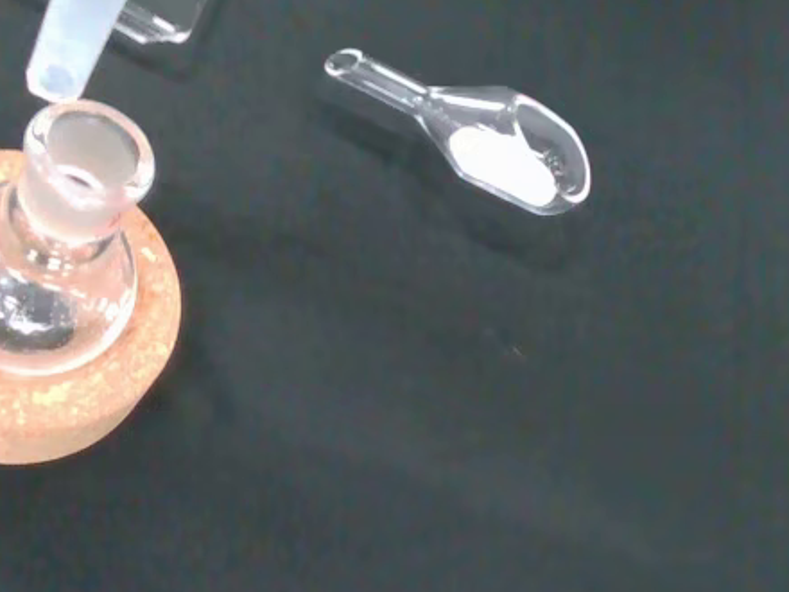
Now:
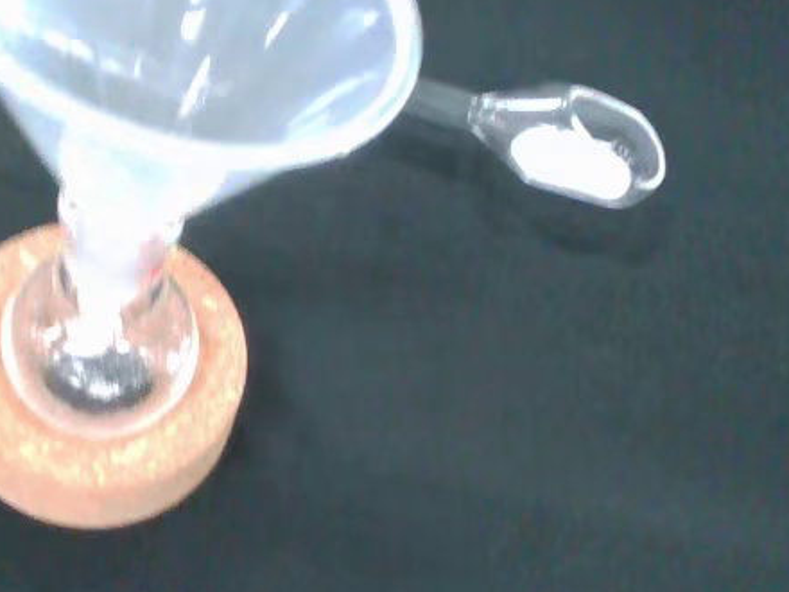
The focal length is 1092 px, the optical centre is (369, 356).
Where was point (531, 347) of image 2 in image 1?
[446, 337]
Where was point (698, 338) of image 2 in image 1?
[599, 349]
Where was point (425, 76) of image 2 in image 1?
[375, 53]
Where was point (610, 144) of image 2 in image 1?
[543, 154]
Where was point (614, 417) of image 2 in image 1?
[514, 415]
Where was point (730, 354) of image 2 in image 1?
[625, 369]
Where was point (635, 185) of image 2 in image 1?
[561, 196]
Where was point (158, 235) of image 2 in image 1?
[125, 187]
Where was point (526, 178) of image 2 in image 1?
[460, 172]
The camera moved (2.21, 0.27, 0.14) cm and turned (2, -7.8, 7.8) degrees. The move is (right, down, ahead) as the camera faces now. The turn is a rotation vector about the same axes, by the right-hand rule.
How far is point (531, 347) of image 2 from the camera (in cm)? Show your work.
Same point in image 1: (446, 337)
Lens distortion: small
Without the rotation = (446, 337) rotated by (-2, 7.8, -7.8) degrees = (597, 354)
Shift in x = 597 - 531 = 66 px
Pixels from centre = 597 - 369 = 228 px
Depth = (focal length * move right - pixels from centre * move ahead) / shift = (1092 * 2.21 - 228 * 0.14) / 66 = (2413.32 - 31.92) / 66 = 2381.4 / 66 = 36.1 cm
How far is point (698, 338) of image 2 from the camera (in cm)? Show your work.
Same point in image 1: (599, 349)
Lens distortion: small
Without the rotation = (599, 349) rotated by (-2, 7.8, -7.8) degrees = (759, 345)
Shift in x = 759 - 698 = 61 px
Pixels from centre = 759 - 369 = 390 px
Depth = (focal length * move right - pixels from centre * move ahead) / shift = (1092 * 2.21 - 390 * 0.14) / 61 = (2413.32 - 54.6) / 61 = 2358.72 / 61 = 38.7 cm
